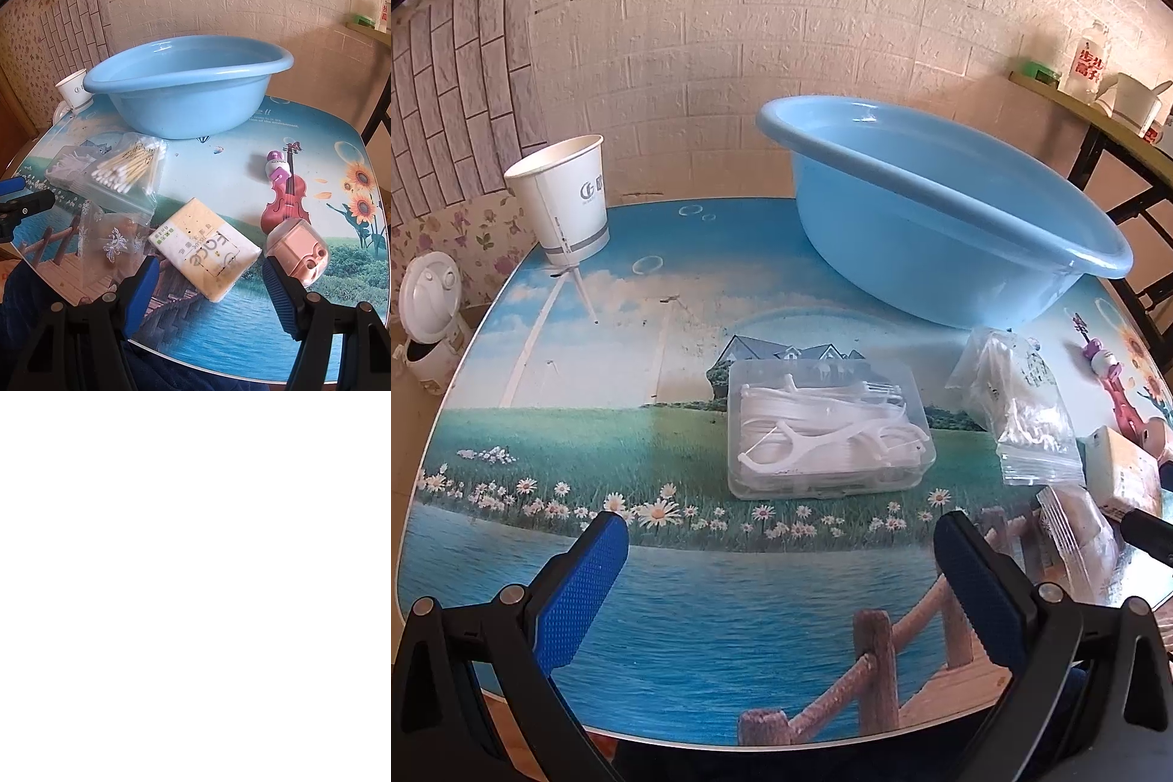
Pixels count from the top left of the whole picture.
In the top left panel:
(1) What depth would a depth sensor at the camera report for the tissue pack at [204, 246]?
Solution: 12.1 centimeters
(2) Q: distance between the tissue pack at [204, 246] and the small purple-capped tube at [278, 169]?
Solution: 9.3 centimeters
(3) For the pink case at [301, 249] and the small purple-capped tube at [278, 169], whose distance to the camera is larger?
Solution: The small purple-capped tube
